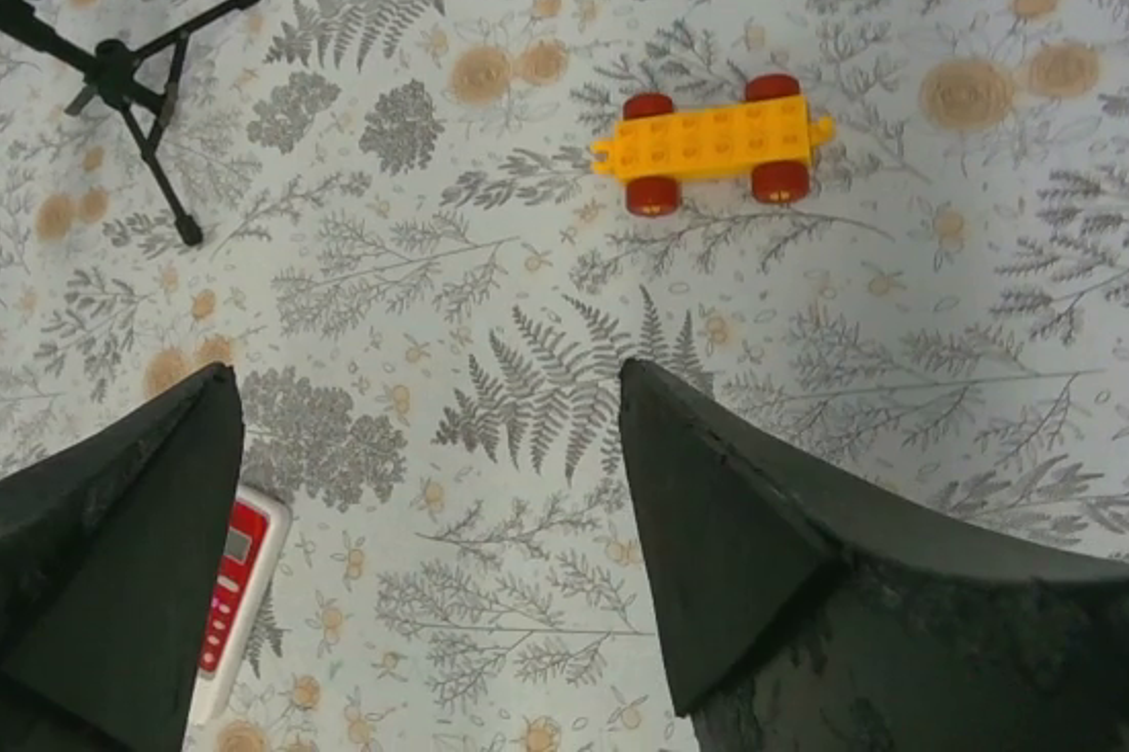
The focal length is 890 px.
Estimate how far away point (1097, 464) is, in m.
0.372
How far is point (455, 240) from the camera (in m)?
0.529
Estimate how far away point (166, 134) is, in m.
0.648
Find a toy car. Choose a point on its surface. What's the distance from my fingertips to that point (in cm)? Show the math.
Where the fingertips would meet: pixel (429, 379), depth ≈ 14.9 cm
Toy car: pixel (755, 138), depth ≈ 43.6 cm
Forward = object depth - fingertip depth = 43.6 - 14.9 = 28.7 cm
Right of the fingertips ≈ 15.9 cm
Down from the fingertips ≈ -8.3 cm
Distance = sqrt(forward^2 + right^2 + down^2) = sqrt(28.7^2 + 15.9^2 + (-8.3)^2) = 33.8 cm
